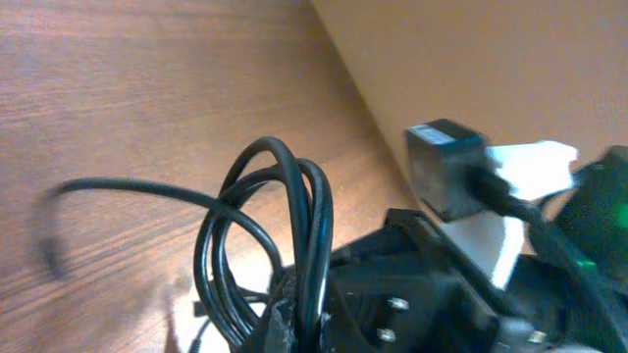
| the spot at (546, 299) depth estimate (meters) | 0.166 |
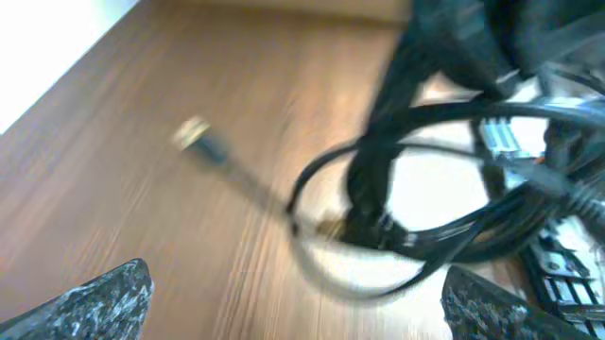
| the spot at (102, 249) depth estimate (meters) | 0.355 |
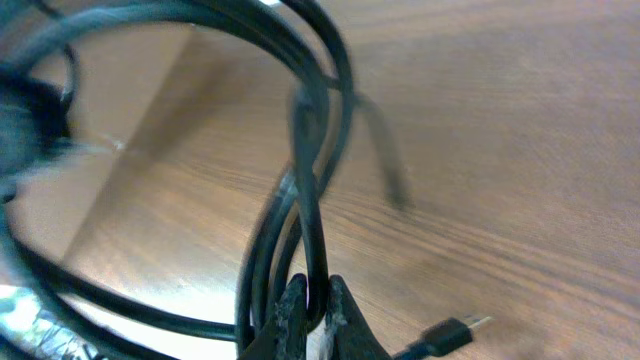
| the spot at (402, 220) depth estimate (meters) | 0.347 |
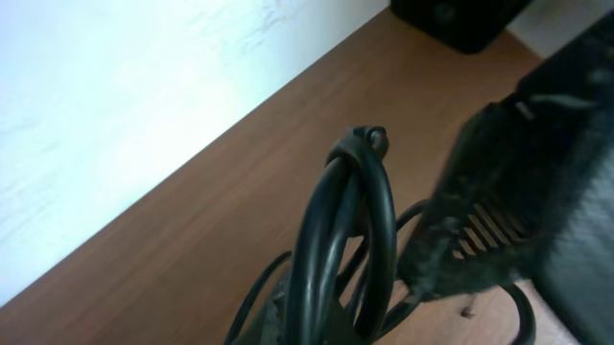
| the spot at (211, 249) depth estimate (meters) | 0.453 |
